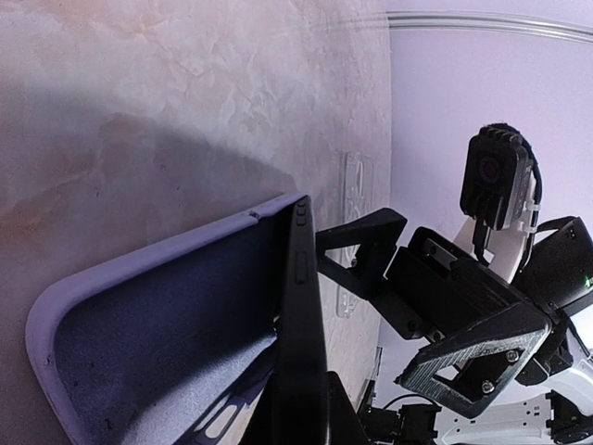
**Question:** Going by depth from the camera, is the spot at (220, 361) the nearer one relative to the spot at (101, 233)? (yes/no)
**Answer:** No

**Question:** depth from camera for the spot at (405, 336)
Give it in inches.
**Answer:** 7.8 inches

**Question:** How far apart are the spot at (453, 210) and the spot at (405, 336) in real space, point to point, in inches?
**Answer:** 19.6 inches

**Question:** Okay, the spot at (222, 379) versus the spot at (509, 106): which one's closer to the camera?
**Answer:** The spot at (222, 379)

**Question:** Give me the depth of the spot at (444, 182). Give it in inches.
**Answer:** 24.5 inches

